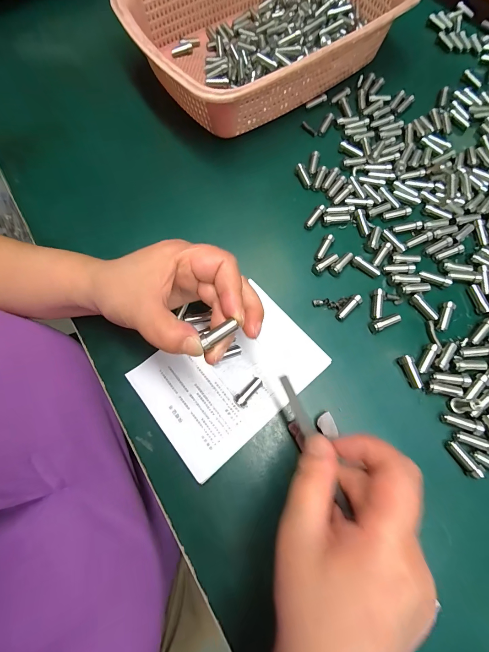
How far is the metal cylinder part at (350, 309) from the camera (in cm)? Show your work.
Edges: (336, 319), (360, 295)
Real span ≈ 3.0 cm
Apparent span = √((360 - 336)² + (319 - 295)²) = 34 px
Focal length ≈ 300 px
Distance from the camera = focal length × real span / apparent span = 300 × 3.0 / 34 = 26.5 cm
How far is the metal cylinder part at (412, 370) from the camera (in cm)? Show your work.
Edges: (402, 355), (420, 390)
Real span ≈ 3.2 cm
Apparent span = √((420 - 402)² + (390 - 355)²) = 39 px
Distance from the camera = focal length × real span / apparent span = 300 × 3.2 / 39 = 24.6 cm
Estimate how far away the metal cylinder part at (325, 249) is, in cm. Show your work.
Edges: (331, 234), (316, 261)
Real span ≈ 3.0 cm
Apparent span = √((331 - 316)² + (261 - 234)²) = 31 px
Distance from the camera = focal length × real span / apparent span = 300 × 3.0 / 31 = 29.0 cm
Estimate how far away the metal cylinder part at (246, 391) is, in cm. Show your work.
Edges: (260, 378), (236, 404)
Real span ≈ 2.8 cm
Apparent span = √((260 - 236)² + (404 - 378)²) = 35 px
Distance from the camera = focal length × real span / apparent span = 300 × 2.8 / 35 = 24.0 cm
